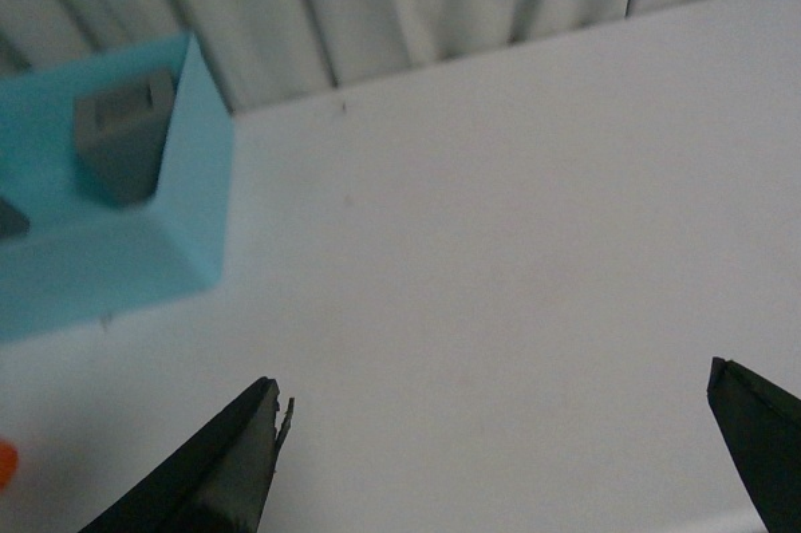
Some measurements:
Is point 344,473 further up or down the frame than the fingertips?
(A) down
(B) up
(A) down
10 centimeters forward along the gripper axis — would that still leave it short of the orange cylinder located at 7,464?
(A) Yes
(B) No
(A) Yes
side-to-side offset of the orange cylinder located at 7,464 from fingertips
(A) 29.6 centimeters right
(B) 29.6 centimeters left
(B) 29.6 centimeters left
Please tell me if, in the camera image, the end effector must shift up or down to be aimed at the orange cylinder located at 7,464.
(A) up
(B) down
(B) down
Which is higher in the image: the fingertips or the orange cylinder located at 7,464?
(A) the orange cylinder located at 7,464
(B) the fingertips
(B) the fingertips
